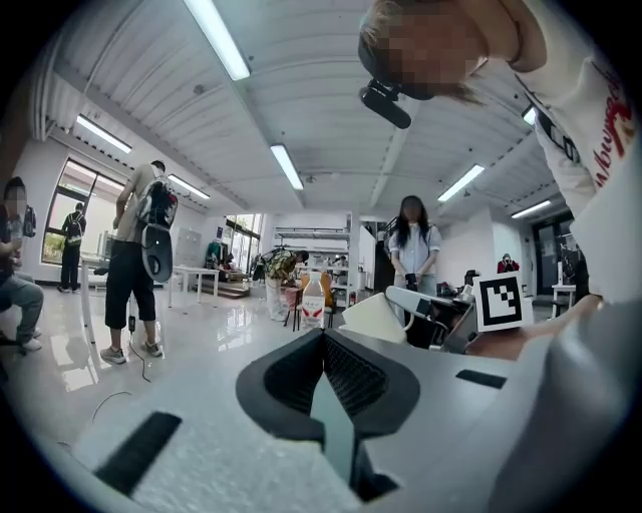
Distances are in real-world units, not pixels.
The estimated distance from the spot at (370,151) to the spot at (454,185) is 1.6 metres.
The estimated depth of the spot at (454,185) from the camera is 2.0 metres.
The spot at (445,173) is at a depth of 2.3 metres.
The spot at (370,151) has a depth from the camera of 2.2 metres.
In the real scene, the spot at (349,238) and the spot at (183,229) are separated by 5.0 metres, point to point.
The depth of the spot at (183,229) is 3.6 metres.
